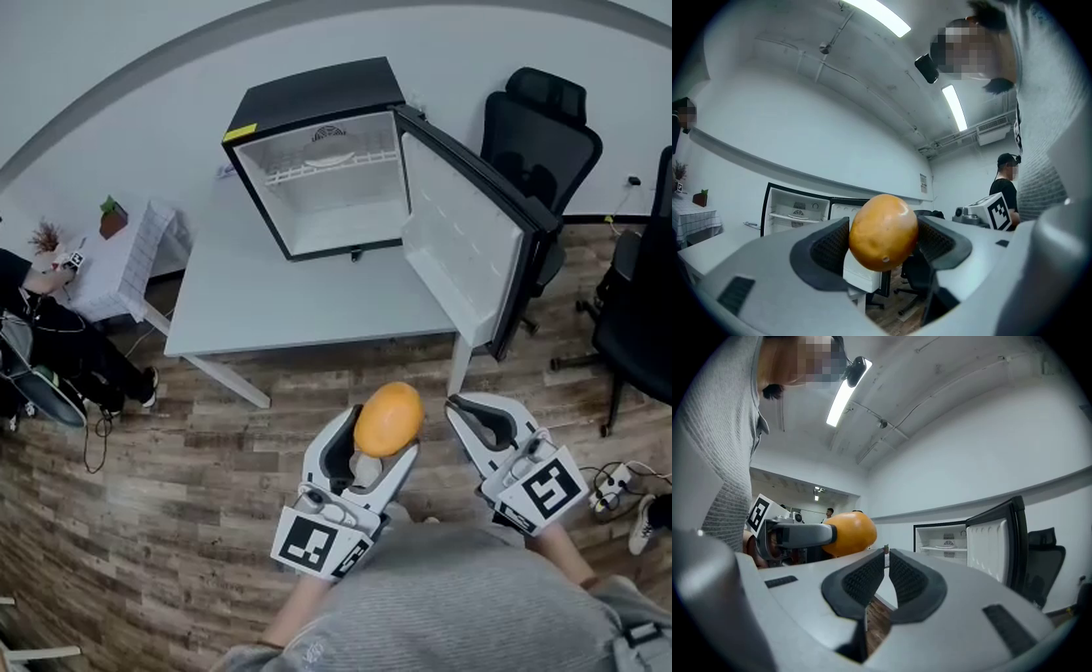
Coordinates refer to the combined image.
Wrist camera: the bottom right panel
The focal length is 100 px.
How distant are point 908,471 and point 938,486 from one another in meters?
0.746

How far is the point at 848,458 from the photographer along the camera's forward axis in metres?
2.880

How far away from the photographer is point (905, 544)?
66.38 inches

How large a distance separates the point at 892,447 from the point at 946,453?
1462 mm

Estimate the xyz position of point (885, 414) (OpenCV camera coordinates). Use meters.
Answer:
(0.027, -1.779, 1.666)

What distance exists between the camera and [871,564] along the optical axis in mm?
81

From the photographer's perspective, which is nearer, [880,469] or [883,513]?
[883,513]

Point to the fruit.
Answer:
[847,532]

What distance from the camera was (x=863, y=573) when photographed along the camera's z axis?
0.069 meters

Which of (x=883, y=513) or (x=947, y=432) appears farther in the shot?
(x=883, y=513)

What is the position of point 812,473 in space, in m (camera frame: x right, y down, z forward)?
(-1.768, -0.704, 2.094)

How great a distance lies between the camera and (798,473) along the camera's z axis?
1.870 meters

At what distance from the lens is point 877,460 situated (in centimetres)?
297.6

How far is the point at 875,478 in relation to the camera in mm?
2831

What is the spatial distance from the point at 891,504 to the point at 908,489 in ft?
1.617

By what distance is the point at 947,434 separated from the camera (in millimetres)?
1271

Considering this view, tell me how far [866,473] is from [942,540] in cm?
293.5

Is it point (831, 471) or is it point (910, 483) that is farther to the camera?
point (831, 471)
